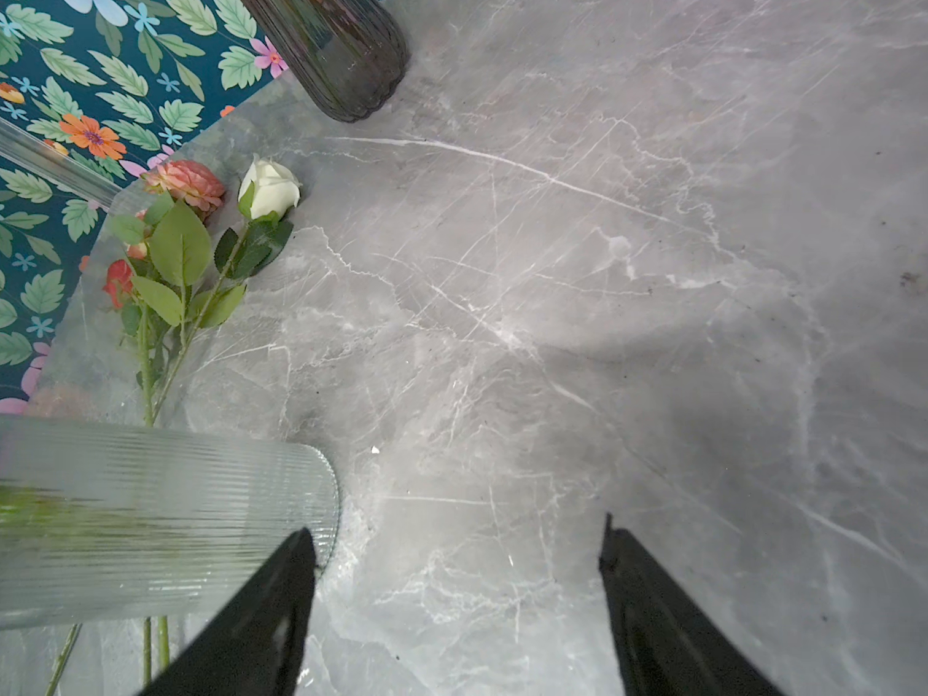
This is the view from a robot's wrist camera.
If the image gets a direction arrow showing which way the vase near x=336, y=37 must move to reach the gripper, does it point right or left?

right

If the vase is the target, is a rightward correction in the camera view the wrong move?

yes

Suppose the left side of the image were blacked out. Would the white rose near x=278, y=193 be hidden?

yes

